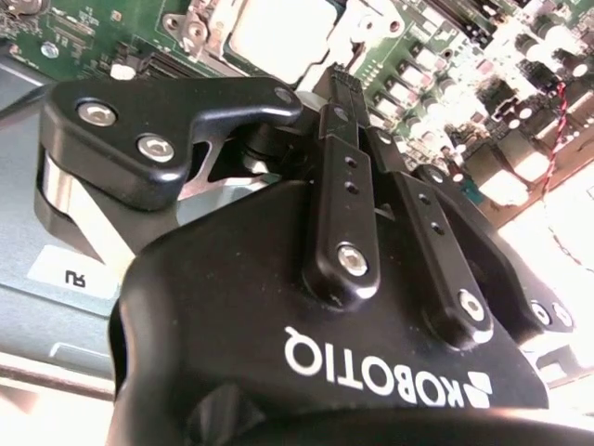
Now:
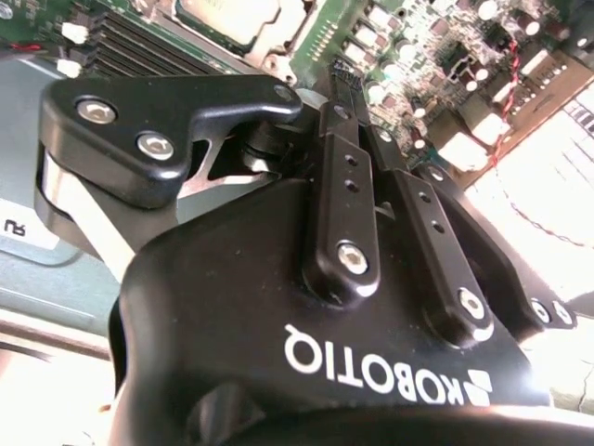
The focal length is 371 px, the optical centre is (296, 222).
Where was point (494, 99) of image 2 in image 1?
[535, 136]
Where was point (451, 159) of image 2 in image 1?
[489, 193]
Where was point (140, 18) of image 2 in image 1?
[186, 57]
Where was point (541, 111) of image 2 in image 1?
[586, 150]
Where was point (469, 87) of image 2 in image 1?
[511, 125]
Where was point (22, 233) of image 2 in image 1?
[82, 284]
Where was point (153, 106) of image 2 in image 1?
on the gripper
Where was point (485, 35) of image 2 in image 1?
[530, 75]
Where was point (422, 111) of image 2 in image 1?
[463, 147]
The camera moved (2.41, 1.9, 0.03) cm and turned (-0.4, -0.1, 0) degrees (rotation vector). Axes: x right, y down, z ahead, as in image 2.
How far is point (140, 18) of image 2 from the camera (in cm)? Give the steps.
Same point in image 1: (186, 57)
Lens distortion: small
Without the rotation = (186, 57) rotated by (0.4, 0.1, 0) degrees = (186, 54)
Shift in x = 186 − 140 = 46 px
Pixels from centre = 186 − 296 = -110 px
Depth = (focal length × move right − pixels from centre × move ahead) ÷ shift = (371 × 2.41 − (-110) × 0.03) ÷ 46 = (894.11 − (-3.3)) ÷ 46 = 897.41 ÷ 46 = 19.5 cm
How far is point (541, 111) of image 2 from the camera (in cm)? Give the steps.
Same point in image 1: (586, 150)
Lens distortion: small
Without the rotation = (586, 150) rotated by (0.4, 0.1, 0) degrees = (587, 147)
Shift in x = 587 − 541 = 46 px
Pixels from centre = 587 − 296 = 291 px
Depth = (focal length × move right − pixels from centre × move ahead) ÷ shift = (371 × 2.41 − 291 × 0.03) ÷ 46 = (894.11 − 8.73) ÷ 46 = 885.38 ÷ 46 = 19.2 cm
